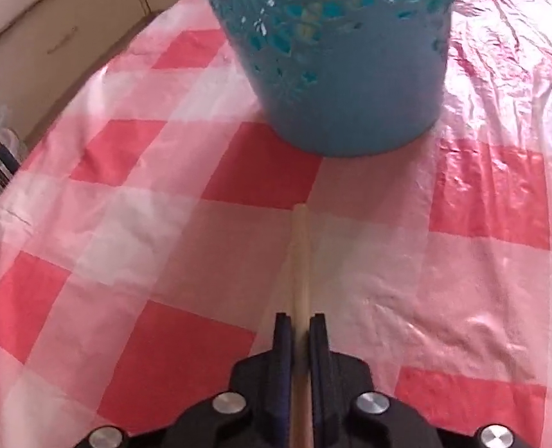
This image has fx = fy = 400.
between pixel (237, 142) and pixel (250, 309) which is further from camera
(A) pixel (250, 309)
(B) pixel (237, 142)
B
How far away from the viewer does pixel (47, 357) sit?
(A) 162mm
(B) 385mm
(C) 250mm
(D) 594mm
A
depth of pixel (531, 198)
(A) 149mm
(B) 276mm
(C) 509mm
A
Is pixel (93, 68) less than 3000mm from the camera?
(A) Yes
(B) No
A
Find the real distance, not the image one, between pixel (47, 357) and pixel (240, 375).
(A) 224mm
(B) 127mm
B
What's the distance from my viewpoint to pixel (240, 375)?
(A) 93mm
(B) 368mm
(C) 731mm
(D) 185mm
A
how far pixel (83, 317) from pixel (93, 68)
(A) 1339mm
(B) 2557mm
A
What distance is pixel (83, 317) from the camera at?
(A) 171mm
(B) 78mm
A
